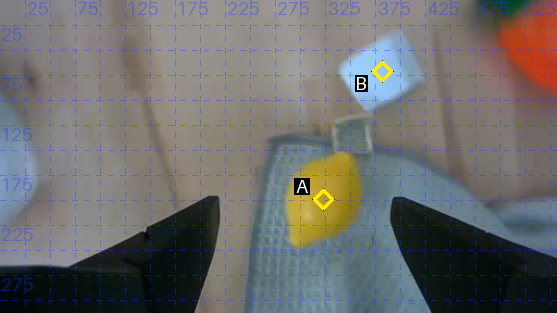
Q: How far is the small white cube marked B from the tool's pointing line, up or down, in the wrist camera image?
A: up: 4.5 cm
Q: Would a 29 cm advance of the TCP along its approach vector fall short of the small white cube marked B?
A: no
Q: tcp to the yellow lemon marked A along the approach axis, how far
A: 6.4 cm
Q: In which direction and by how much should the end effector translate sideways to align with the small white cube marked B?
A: right: 6.6 cm
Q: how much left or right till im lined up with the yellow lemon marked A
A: right: 1.7 cm
